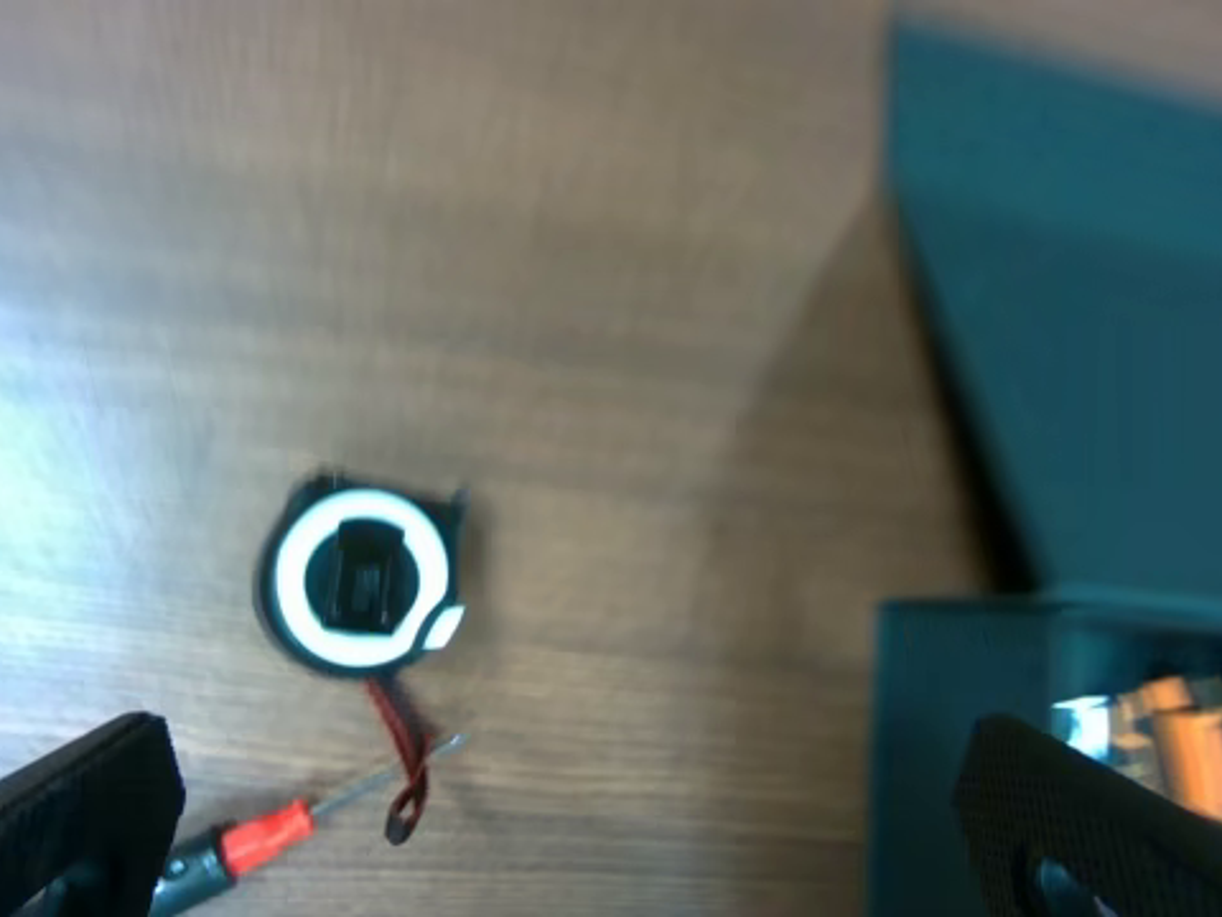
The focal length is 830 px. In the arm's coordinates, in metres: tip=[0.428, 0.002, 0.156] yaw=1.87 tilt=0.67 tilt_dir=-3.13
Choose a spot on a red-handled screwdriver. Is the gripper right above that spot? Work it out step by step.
Red-handled screwdriver: pixel (225, 852)
Spot straight below the gripper: (447, 663)
Offset right in the picture: about -0.059 m
Offset up in the picture: about -0.050 m
Picture right, in the arm's axes = (cos(yaw), sin(yaw)) = (cos(1.87), sin(1.87)) = (-0.295, 0.956)
Picture up, in the arm's axes = (-sin(yaw), cos(yaw)) = (-0.956, -0.295)
Move = offset right * picture right + offset up * picture up = -0.059 * (-0.295, 0.956) + (-0.050) * (-0.956, -0.295) = (0.065, -0.042) m
Target = tip + move = (0.428, 0.002) + (0.065, -0.042) = (0.493, -0.040) m
Distance to move = sqrt(0.065^2 + (-0.042)^2) = 0.077 m
Lined up (within 0.02 m)? 0.077 >= 0.02, so no
